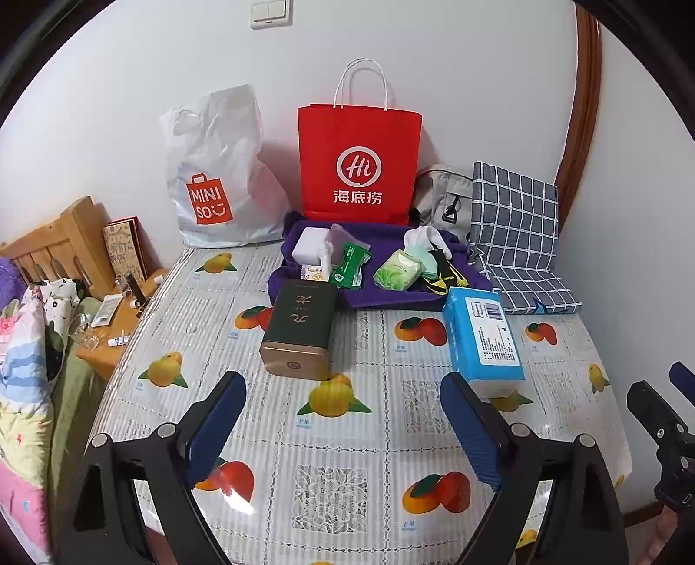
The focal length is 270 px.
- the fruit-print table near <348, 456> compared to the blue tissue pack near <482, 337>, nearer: the fruit-print table
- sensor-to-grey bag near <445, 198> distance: 51.8 cm
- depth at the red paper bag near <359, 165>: 46.0 cm
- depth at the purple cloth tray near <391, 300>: 39.3 cm
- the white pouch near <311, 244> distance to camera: 47.5 cm
